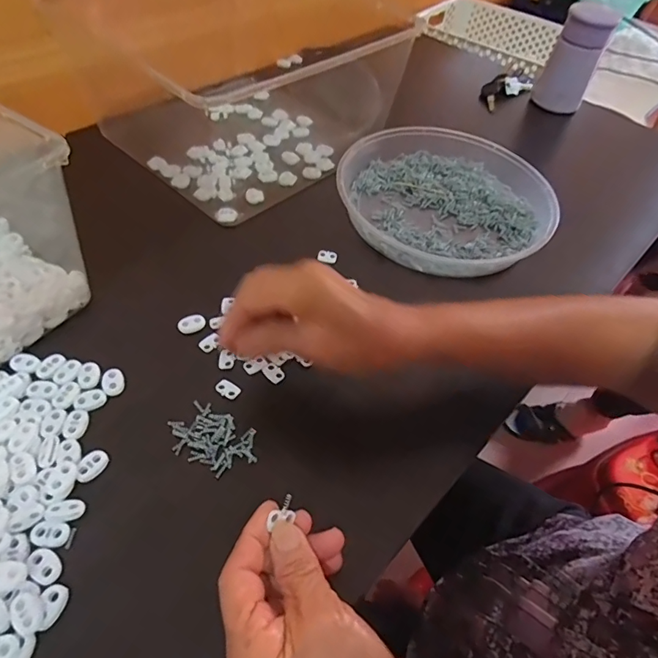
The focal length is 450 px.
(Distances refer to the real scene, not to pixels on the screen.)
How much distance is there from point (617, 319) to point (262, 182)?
1.258ft

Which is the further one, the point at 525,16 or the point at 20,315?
the point at 525,16

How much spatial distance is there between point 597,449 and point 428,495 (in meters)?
0.746

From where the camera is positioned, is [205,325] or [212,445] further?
[205,325]

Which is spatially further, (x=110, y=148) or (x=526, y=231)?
(x=110, y=148)

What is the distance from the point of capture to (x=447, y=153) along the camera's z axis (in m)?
0.572

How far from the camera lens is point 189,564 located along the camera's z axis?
0.400m

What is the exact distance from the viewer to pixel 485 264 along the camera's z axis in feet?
1.449

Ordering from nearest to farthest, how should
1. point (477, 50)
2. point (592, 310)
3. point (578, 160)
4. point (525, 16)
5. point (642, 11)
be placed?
1. point (592, 310)
2. point (578, 160)
3. point (477, 50)
4. point (525, 16)
5. point (642, 11)

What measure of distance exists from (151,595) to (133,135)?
50.5 centimetres

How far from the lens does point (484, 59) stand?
2.641 ft

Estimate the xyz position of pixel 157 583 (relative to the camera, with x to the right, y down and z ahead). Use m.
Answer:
(-0.141, 0.209, 0.373)

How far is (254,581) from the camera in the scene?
22.8 centimetres

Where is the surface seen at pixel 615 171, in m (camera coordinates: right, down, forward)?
(0.474, -0.260, 0.751)

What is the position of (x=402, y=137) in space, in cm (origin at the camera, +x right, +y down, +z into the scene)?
(9.2, -23.8, 56.7)

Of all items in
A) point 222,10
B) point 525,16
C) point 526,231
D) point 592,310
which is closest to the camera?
point 592,310

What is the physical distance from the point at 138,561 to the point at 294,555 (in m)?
0.204

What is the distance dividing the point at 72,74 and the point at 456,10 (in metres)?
0.835

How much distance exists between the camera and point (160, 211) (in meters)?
0.494

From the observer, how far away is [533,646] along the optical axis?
0.982 ft

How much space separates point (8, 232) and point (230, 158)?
24.8cm

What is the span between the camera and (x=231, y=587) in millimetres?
221

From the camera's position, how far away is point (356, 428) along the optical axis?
0.405 meters
